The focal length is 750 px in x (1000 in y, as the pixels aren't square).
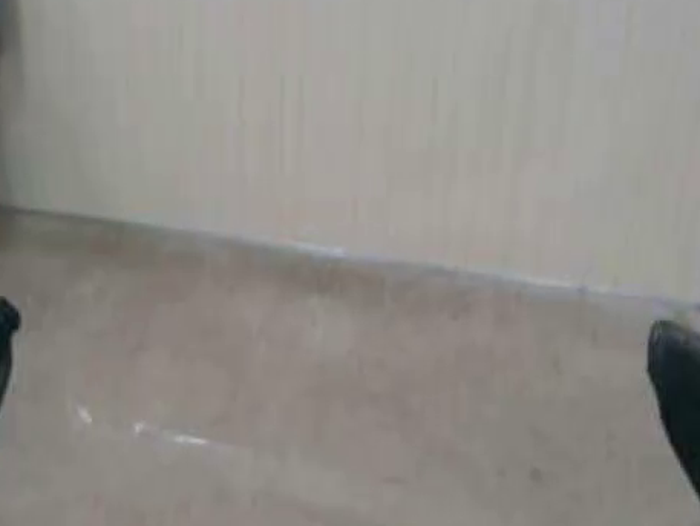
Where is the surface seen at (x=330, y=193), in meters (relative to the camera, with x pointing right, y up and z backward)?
(-0.034, 0.077, -1.170)

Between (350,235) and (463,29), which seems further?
(350,235)

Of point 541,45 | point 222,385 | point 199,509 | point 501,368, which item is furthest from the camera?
point 541,45

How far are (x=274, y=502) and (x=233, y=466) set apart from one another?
0.210 feet

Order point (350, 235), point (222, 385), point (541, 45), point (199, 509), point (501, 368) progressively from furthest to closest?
point (350, 235) > point (541, 45) > point (501, 368) > point (222, 385) > point (199, 509)

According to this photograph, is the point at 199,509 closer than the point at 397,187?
Yes

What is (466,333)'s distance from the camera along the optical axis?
1043mm

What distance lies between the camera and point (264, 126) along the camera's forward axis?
115.1cm

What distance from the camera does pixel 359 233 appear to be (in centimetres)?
118.1

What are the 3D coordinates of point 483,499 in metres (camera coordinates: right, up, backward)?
(0.137, -0.185, -0.778)

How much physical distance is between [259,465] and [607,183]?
61.5 centimetres

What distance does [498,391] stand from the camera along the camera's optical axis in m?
0.935

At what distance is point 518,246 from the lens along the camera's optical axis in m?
1.157

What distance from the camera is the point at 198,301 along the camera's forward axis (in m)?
1.058

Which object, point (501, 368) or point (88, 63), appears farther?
point (88, 63)

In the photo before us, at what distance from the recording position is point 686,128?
1084mm

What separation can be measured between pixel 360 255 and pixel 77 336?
17.64 inches

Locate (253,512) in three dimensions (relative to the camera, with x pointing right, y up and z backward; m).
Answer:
(-0.097, -0.188, -0.732)

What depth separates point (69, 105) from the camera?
118.0 centimetres

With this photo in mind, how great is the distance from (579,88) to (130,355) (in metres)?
0.670

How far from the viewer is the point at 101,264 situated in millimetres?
1121

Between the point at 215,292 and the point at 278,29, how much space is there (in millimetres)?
300
